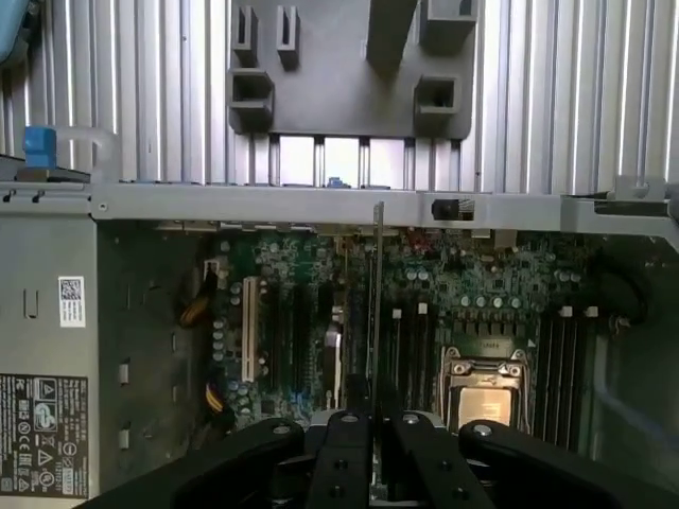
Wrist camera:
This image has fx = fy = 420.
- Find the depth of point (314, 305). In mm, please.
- about 352 millimeters
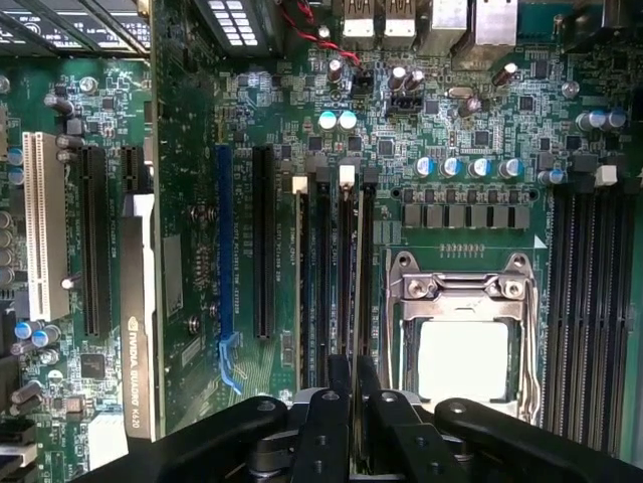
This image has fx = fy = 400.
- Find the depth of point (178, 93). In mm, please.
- about 133 millimeters
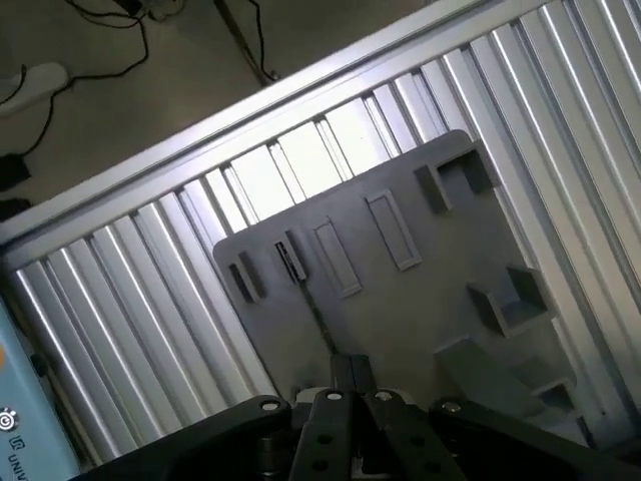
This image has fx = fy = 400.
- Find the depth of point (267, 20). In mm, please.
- about 1114 millimeters
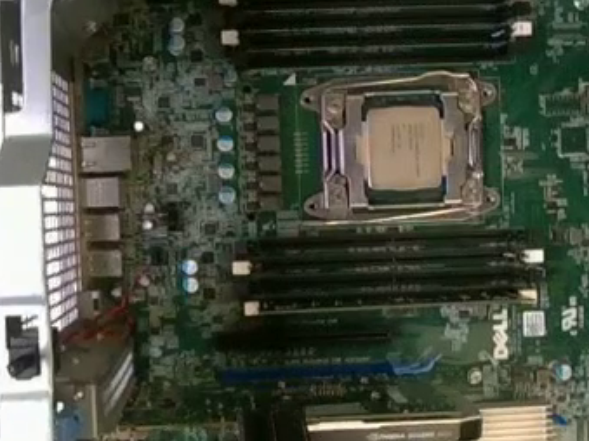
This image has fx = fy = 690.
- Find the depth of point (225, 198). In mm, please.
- about 349 millimeters
